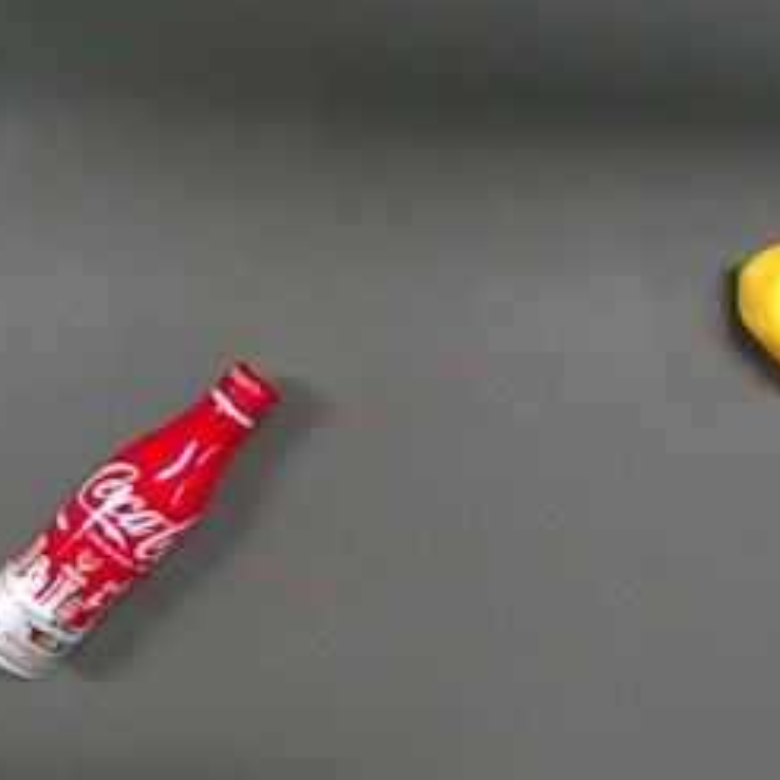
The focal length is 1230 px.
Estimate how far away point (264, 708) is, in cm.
64.2
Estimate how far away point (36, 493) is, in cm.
64.1
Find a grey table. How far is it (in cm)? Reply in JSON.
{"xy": [524, 49], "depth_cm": 64.3}
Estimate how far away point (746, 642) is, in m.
0.645
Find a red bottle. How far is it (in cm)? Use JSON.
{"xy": [118, 524], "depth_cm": 58.5}
